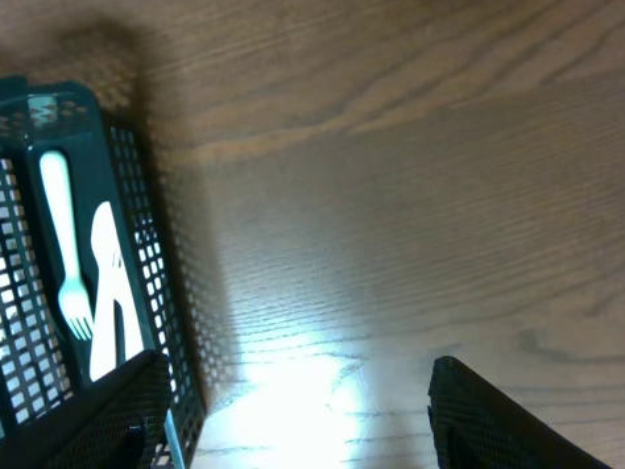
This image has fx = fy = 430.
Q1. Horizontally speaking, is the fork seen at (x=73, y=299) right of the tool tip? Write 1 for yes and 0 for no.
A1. 0

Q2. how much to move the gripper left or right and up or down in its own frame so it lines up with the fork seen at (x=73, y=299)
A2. left: 18.4 cm and down: 12.5 cm

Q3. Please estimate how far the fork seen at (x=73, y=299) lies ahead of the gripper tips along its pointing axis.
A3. ~22.0 cm

